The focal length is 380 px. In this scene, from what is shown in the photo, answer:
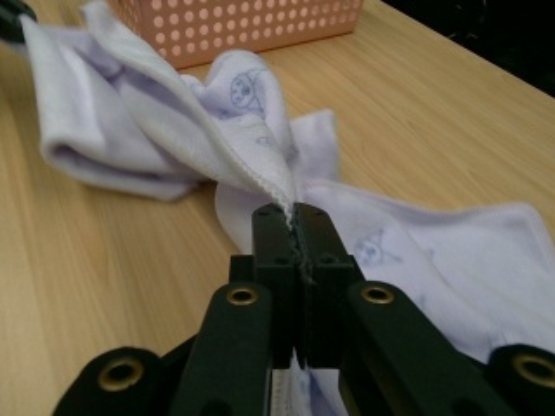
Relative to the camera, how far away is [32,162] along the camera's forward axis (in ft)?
0.92

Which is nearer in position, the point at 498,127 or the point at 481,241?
the point at 481,241

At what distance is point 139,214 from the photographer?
26.0 cm

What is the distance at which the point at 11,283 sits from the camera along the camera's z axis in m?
0.22

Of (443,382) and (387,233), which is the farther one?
(387,233)

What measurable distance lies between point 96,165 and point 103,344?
113mm

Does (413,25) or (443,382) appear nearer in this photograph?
(443,382)

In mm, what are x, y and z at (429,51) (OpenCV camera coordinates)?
(185, -192, 470)

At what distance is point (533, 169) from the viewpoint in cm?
33.8

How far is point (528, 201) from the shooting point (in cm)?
31.0

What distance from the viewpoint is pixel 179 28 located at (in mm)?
352

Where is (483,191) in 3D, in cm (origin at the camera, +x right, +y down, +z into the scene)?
(16.5, -1.3, 31.3)

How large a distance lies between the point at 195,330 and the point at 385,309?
6.49 inches

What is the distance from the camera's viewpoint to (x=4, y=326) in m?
0.20

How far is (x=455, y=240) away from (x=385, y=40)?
31.4 cm

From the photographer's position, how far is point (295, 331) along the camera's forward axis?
0.08 meters
